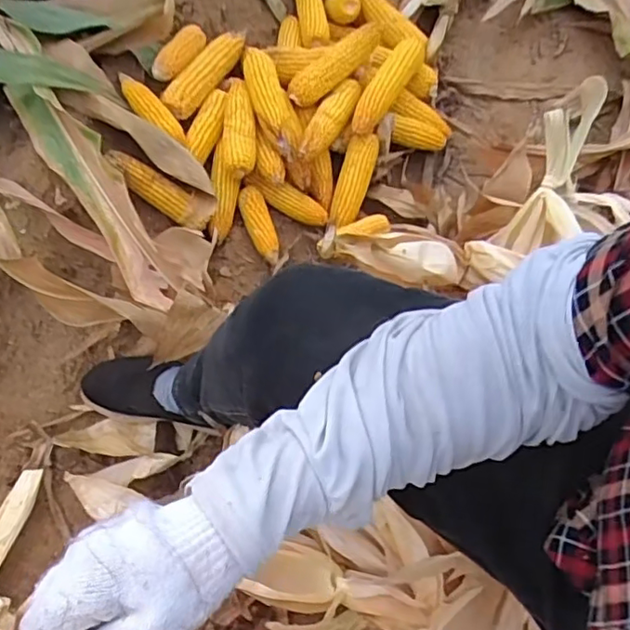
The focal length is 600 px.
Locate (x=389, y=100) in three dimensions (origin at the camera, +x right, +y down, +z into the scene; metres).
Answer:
(0.133, -0.387, 1.145)

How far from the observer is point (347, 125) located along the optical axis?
1115 mm

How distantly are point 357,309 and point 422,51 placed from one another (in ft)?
2.945

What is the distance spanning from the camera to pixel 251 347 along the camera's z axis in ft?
1.494

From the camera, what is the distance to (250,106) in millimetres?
1054

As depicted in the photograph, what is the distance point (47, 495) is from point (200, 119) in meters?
0.669

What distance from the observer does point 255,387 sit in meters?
0.449

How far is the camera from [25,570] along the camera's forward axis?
0.745m

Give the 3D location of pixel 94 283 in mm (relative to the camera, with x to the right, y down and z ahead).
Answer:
(-351, -49, 935)

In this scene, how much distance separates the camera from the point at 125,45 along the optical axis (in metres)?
0.995

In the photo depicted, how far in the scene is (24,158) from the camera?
0.930 m

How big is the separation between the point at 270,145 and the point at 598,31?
2.600 ft

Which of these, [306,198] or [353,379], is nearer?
[353,379]

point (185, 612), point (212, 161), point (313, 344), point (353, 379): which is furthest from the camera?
point (212, 161)

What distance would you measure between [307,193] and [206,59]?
301mm

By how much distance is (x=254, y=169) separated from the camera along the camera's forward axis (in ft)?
3.478

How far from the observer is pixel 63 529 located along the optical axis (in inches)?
30.76

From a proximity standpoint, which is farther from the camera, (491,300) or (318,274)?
(318,274)

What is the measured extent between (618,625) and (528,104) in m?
1.173

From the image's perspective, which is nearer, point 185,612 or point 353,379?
point 185,612

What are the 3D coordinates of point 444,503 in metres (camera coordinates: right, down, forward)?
(0.098, 0.143, 0.452)

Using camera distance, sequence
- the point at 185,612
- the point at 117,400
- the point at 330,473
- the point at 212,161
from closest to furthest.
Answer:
the point at 185,612 < the point at 330,473 < the point at 117,400 < the point at 212,161

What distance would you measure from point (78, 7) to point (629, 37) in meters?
1.047
